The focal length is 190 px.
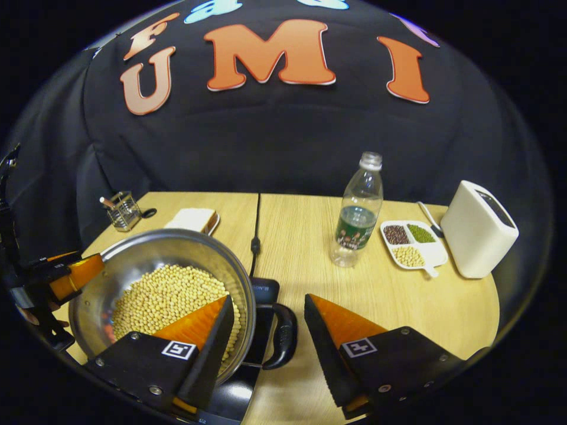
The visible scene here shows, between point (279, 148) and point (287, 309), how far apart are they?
0.45m

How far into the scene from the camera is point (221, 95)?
1.215 ft

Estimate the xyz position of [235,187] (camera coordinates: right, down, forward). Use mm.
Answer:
(-153, -92, 584)

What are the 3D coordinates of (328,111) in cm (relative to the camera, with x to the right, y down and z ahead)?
(12.6, -30.4, 42.5)

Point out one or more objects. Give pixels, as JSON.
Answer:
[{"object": "black induction cooktop", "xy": [241, 383]}]

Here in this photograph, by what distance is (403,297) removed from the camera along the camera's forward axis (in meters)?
0.29

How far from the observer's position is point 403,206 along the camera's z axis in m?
0.54

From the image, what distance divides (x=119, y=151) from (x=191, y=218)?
1.368 ft

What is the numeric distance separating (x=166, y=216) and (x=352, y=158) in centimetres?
56.8

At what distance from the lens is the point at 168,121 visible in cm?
39.5

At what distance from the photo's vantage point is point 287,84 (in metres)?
0.36

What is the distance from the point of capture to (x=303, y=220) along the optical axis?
19.16 inches

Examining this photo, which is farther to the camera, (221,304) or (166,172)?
(166,172)

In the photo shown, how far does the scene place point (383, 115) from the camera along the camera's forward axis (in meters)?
0.42

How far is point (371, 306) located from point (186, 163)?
63.3cm

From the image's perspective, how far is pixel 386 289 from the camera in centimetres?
30.7

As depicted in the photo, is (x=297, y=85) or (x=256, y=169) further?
(x=256, y=169)

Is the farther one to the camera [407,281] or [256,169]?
[256,169]
